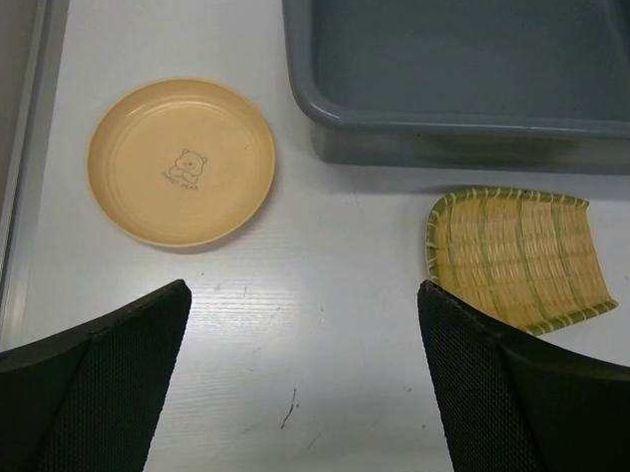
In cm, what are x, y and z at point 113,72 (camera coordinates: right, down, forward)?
(-23.5, -19.1, 45.9)

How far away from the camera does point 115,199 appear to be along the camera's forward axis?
0.41 m

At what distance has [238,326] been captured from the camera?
1.327ft

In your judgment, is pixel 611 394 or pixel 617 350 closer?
pixel 611 394

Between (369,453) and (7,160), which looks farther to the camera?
(7,160)

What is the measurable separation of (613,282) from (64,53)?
0.70 meters

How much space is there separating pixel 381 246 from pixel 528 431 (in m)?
0.38

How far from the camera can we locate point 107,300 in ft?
1.30

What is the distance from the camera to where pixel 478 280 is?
436mm

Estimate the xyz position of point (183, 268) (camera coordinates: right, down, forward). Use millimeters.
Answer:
(-138, 34, 413)

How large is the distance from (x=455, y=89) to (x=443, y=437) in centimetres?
41.0

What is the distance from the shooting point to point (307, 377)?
39.9 centimetres

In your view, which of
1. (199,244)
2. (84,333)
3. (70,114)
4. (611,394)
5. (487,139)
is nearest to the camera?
(611,394)

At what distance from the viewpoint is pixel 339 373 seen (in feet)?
1.32

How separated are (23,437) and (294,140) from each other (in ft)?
1.39

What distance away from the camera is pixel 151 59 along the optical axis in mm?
469

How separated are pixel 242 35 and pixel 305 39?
0.21 metres

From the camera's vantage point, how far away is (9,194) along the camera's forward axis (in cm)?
41.8

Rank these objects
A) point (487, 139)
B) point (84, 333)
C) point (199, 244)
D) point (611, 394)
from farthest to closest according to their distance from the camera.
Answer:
point (199, 244)
point (487, 139)
point (84, 333)
point (611, 394)

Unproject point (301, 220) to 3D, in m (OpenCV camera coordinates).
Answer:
(-0.015, -0.017, 0.439)

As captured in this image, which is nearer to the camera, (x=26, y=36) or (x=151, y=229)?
(x=151, y=229)

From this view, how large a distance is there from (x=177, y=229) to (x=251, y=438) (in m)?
0.22

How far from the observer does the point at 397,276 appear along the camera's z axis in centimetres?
43.5
